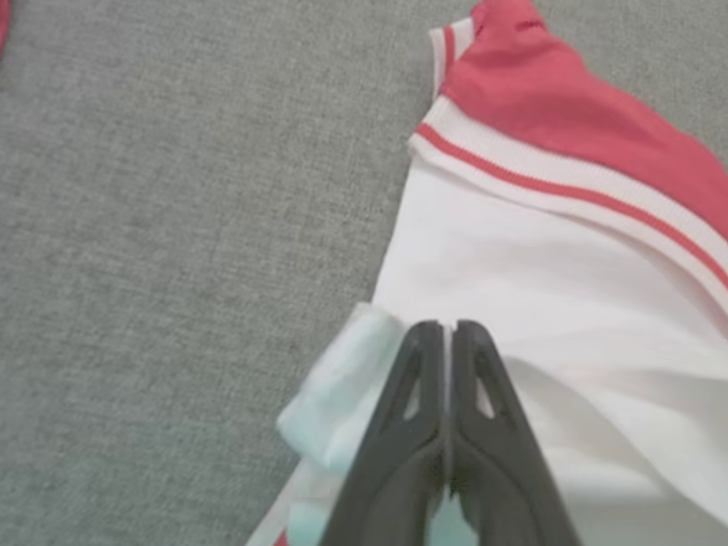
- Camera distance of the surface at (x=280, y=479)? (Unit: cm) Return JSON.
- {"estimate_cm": 12.5}
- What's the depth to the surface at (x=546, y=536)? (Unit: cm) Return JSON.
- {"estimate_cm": 6.1}
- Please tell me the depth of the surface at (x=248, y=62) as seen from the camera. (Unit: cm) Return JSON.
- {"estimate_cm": 16.8}
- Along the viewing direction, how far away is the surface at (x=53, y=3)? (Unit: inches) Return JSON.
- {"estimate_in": 6.6}
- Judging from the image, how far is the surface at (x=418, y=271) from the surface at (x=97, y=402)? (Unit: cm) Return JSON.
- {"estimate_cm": 7.4}
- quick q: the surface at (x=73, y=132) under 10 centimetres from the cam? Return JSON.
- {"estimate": false}
